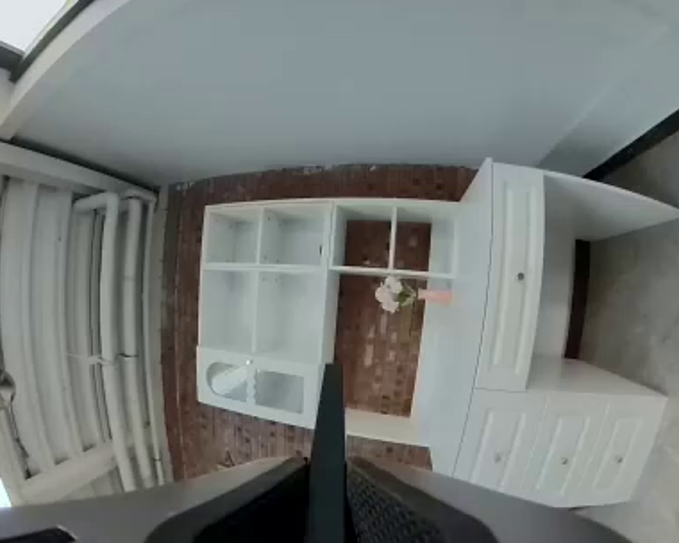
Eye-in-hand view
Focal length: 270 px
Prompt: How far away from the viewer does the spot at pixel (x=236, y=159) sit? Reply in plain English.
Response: I'd estimate 58.0 in.

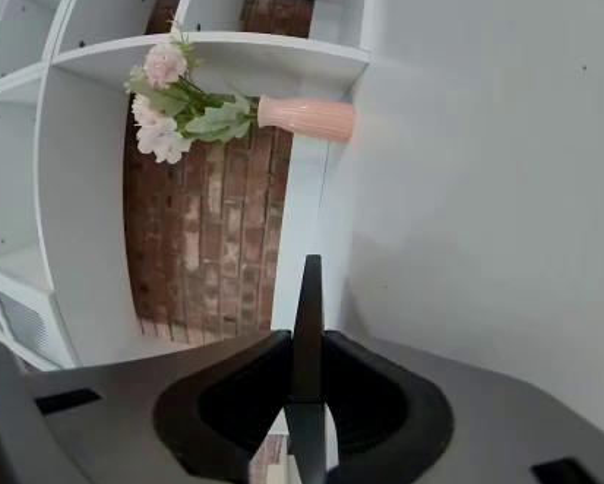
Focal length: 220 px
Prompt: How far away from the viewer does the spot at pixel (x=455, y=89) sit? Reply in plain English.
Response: I'd estimate 3.7 in.

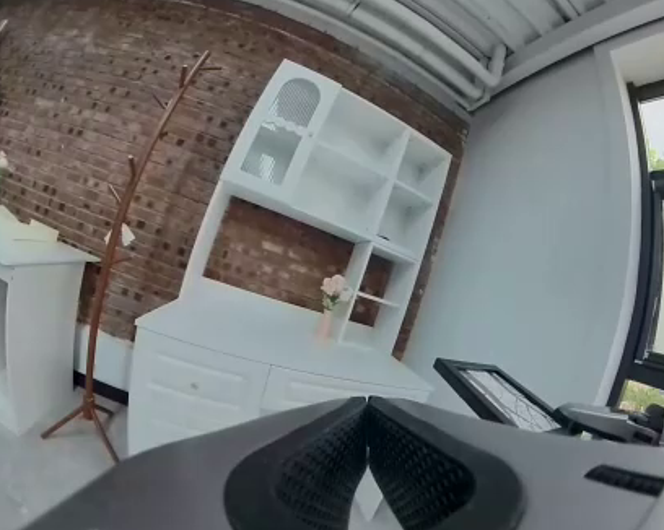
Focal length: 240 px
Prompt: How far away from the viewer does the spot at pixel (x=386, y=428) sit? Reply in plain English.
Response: I'd estimate 3.4 in.

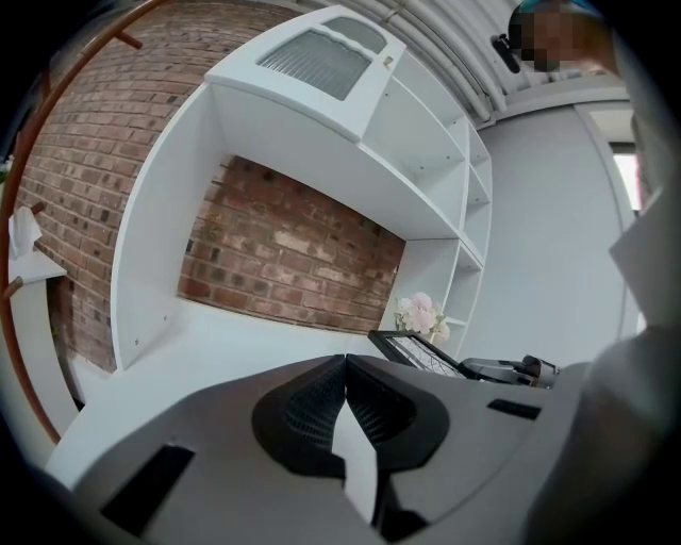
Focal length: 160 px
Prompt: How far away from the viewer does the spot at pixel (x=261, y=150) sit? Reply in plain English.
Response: I'd estimate 12.5 in.

